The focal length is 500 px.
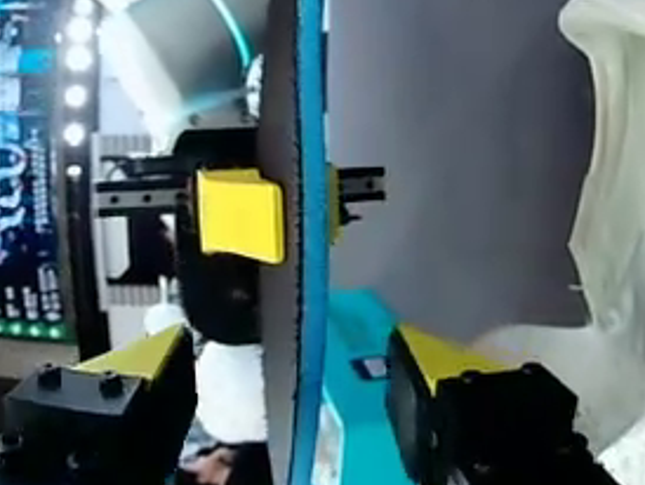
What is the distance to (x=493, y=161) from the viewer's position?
43.8cm

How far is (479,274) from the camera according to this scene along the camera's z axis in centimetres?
47.7

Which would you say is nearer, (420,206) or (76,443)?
(76,443)

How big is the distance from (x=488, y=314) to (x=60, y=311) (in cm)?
689.5

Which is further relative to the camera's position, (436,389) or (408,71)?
(408,71)

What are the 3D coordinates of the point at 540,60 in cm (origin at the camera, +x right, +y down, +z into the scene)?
(17.8, -13.8, 35.4)

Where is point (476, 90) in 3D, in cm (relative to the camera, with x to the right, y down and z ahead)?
(15.3, -14.3, 45.4)

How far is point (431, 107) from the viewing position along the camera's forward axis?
1.817 ft

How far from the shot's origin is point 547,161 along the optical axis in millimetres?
361

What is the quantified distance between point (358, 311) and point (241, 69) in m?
0.448

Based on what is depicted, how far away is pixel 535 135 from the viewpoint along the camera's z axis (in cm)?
37.4

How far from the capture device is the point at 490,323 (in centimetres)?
45.4

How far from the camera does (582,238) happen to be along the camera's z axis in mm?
190

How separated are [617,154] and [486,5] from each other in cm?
28.8

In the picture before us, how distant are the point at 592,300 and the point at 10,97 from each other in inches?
253.08

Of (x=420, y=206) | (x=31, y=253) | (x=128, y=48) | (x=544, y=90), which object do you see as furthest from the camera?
(x=31, y=253)

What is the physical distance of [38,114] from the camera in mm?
5197

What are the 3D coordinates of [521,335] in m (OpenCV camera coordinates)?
(0.078, 0.039, 0.186)

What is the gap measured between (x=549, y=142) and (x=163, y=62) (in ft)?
0.982

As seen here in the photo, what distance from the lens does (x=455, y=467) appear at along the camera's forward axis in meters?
0.074

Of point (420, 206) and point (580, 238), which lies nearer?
point (580, 238)

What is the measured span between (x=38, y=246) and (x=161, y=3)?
654.2 cm

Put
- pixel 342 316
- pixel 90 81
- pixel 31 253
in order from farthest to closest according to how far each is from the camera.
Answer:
pixel 31 253
pixel 90 81
pixel 342 316
